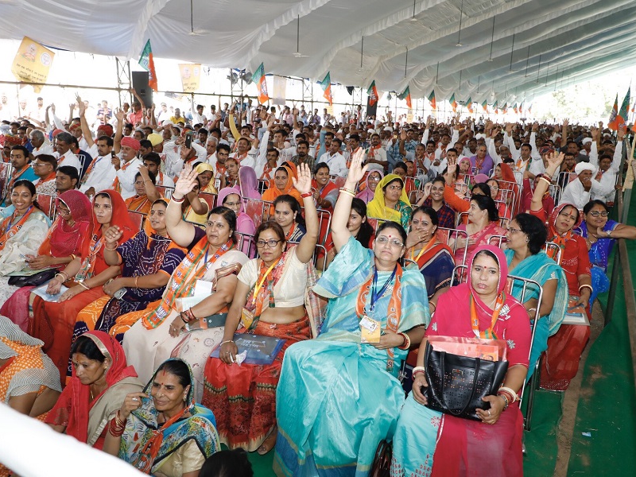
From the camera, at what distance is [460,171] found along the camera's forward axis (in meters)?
7.04

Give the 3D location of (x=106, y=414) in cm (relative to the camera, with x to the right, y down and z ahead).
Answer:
(-99, 83, 239)

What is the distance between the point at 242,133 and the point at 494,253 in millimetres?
7907

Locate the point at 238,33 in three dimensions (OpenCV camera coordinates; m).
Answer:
(-2.04, -5.23, 13.00)

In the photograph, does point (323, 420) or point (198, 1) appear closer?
point (323, 420)

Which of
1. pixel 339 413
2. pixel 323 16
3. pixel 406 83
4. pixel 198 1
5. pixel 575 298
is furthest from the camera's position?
pixel 406 83

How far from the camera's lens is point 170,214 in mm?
3474

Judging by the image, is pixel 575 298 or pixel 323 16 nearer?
pixel 575 298

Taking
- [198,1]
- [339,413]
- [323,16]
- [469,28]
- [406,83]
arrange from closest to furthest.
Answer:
1. [339,413]
2. [198,1]
3. [323,16]
4. [469,28]
5. [406,83]

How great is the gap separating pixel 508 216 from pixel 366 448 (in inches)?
167

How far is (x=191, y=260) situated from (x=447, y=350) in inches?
72.2

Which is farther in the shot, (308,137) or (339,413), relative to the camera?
(308,137)

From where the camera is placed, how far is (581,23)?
17.0 m

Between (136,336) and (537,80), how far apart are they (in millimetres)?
36422

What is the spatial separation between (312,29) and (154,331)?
12.2 m

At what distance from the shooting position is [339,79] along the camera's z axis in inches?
703

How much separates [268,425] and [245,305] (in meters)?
0.71

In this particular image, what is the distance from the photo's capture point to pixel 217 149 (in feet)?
24.5

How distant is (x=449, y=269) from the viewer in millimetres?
3655

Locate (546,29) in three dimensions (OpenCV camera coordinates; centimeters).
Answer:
(781, -713, 1732)

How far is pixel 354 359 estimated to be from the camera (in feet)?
8.47

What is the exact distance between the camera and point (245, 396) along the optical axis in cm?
289

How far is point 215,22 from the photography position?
1161 centimetres
